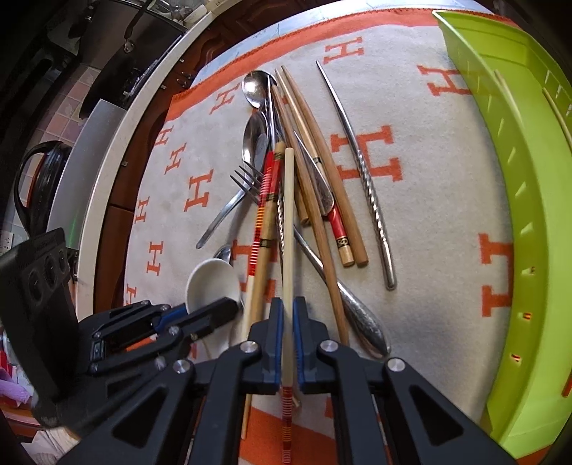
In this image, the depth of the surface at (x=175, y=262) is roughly 0.214 metres.
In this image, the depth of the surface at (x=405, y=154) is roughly 0.112 metres.
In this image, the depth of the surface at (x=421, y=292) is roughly 0.096 metres.
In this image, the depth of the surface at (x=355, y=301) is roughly 0.112 metres.
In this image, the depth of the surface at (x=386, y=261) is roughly 0.106 metres.
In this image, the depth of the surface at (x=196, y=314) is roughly 0.125 metres.
